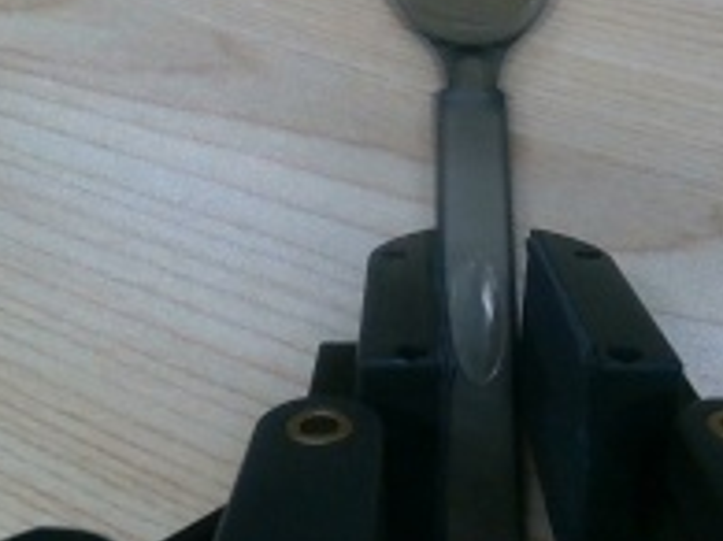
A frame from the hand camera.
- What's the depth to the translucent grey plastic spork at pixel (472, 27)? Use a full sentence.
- Along the camera's viewing axis, the translucent grey plastic spork at pixel (472, 27) is 12.7cm out.
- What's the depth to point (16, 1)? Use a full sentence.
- Along the camera's viewing axis, point (16, 1) is 14.4cm out.
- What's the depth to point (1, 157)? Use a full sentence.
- Along the camera's viewing axis, point (1, 157) is 13.0cm out.
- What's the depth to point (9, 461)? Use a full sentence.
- Along the camera's viewing axis, point (9, 461) is 11.1cm out.
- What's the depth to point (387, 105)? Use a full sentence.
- Along the camera's viewing axis, point (387, 105) is 13.1cm out.
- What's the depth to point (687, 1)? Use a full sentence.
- Along the camera's viewing axis, point (687, 1) is 13.6cm out.
